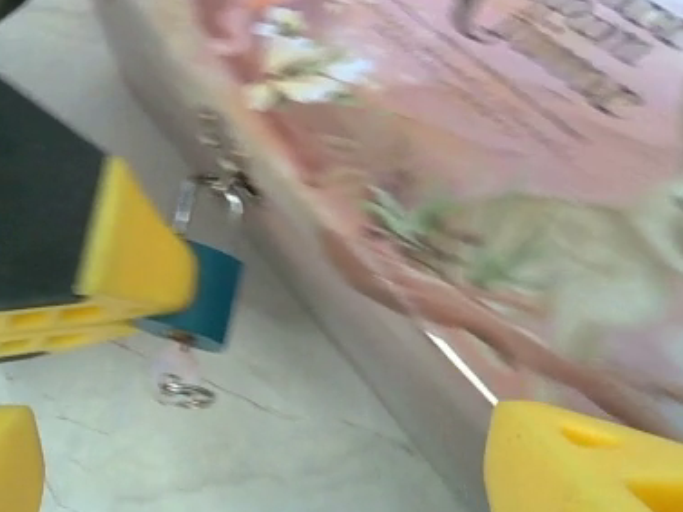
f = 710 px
<question>Which direction, left or right, aligns the end effector with the padlock at pixel [207, 295]?</question>
<answer>To line up with the padlock at pixel [207, 295], the gripper must shift left.</answer>
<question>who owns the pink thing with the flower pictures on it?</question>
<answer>i can't tell who owns it from a photo.</answer>
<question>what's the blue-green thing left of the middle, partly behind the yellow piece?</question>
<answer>it looks like a padlock with a metal shackle.</answer>
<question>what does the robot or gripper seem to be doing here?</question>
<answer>maybe handling a lock with a key</answer>
